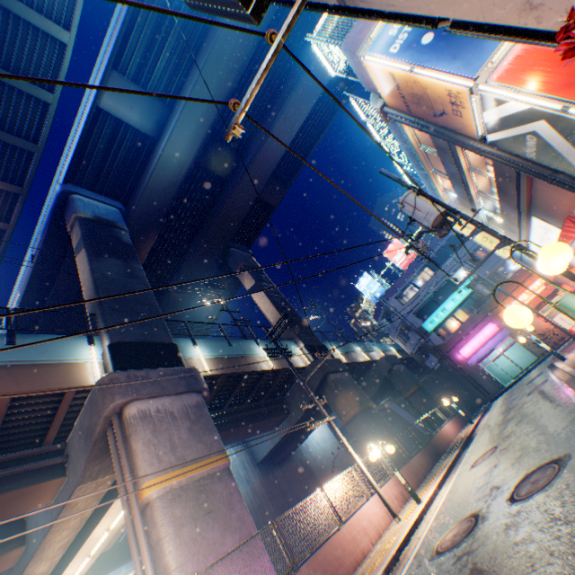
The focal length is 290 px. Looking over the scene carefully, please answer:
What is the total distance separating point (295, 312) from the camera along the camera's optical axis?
26.8 meters

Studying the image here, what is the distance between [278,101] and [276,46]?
23.9 metres

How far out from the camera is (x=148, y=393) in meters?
10.9

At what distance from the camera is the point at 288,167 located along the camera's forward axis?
29.7 m

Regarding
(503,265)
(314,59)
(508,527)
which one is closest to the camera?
(508,527)

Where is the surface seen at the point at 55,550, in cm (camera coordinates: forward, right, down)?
(1280, -1034, 1170)

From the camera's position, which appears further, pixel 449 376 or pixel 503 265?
pixel 449 376

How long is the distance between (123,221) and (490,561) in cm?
2411

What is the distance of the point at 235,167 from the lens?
25891 millimetres

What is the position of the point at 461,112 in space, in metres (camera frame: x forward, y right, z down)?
(9.21, 5.57, -5.60)

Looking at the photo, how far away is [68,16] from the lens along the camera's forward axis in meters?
14.9

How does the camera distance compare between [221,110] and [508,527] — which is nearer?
[508,527]

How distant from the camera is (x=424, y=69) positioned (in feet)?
29.4

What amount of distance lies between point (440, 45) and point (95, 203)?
21.8m

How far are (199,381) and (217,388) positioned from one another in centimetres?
357

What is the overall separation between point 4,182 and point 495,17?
79.8 feet

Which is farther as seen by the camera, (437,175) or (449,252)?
(449,252)

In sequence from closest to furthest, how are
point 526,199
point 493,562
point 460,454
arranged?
point 493,562 < point 526,199 < point 460,454

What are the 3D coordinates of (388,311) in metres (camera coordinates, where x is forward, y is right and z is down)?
(37.16, 13.06, 3.08)

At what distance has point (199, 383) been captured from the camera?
1288cm

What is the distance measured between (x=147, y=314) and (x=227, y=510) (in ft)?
30.9

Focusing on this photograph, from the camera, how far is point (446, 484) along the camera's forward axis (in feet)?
35.9

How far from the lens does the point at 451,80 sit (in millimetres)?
8320
